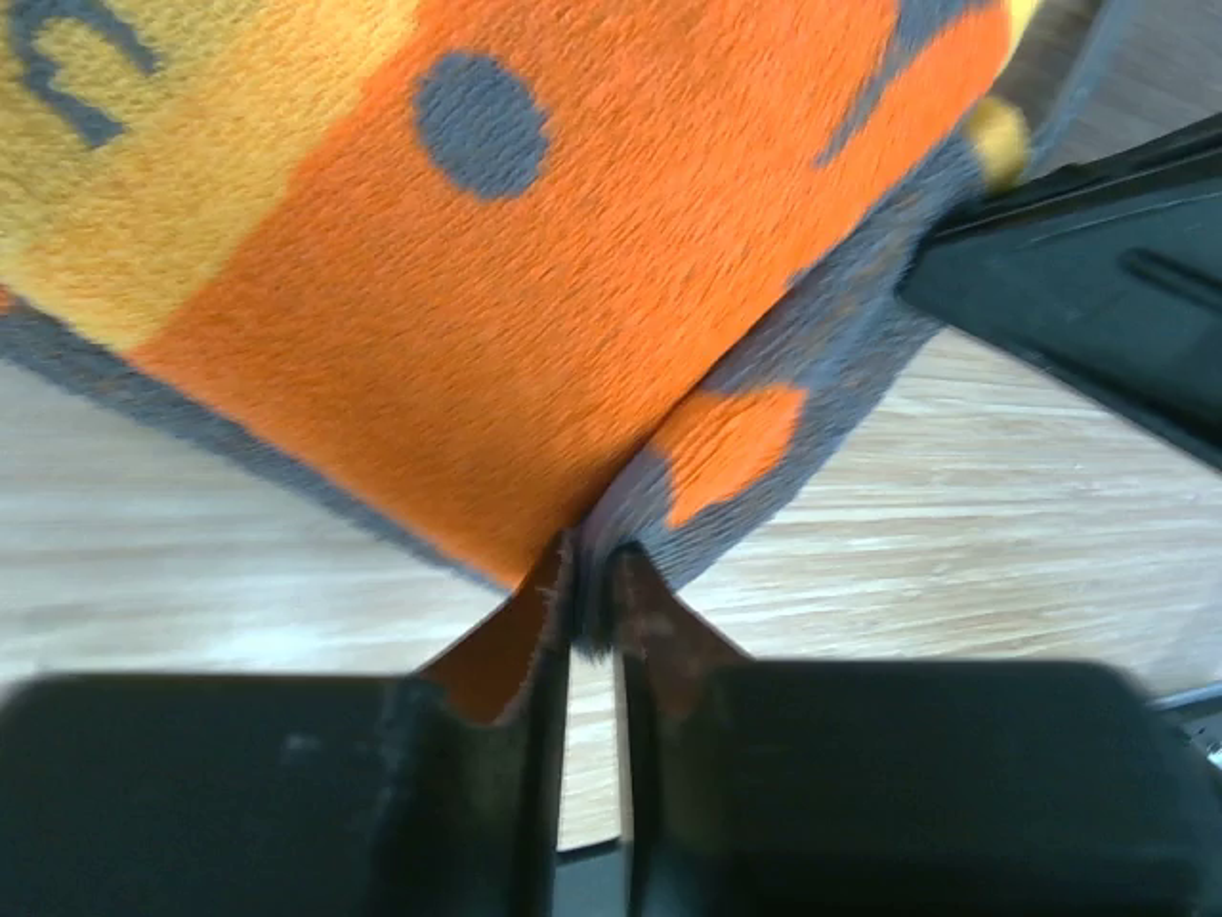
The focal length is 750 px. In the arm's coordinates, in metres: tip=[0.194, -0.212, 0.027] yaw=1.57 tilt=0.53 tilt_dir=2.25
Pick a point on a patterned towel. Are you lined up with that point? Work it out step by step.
Patterned towel: pixel (493, 272)
Going straight down, the gripper lands at: (595, 554)
Gap right in the image ≈ -0.015 m
Gap up in the image ≈ 0.057 m
Image right, in the arm's axes = (cos(yaw), sin(yaw)) = (cos(1.57), sin(1.57)) = (0.001, 1.000)
Image up, in the arm's axes = (-sin(yaw), cos(yaw)) = (-1.000, 0.001)
Move = gap right × image right + gap up × image up = -0.015 × (0.001, 1.000) + 0.057 × (-1.000, 0.001) = (-0.057, -0.015) m
Target = tip + move = (0.194, -0.212) + (-0.057, -0.015) = (0.137, -0.227) m
Length of the move = √((-0.057)² + (-0.015)²) = 0.059 m
Lined up (within 0.02 m)? 0.059 ≥ 0.02, so no
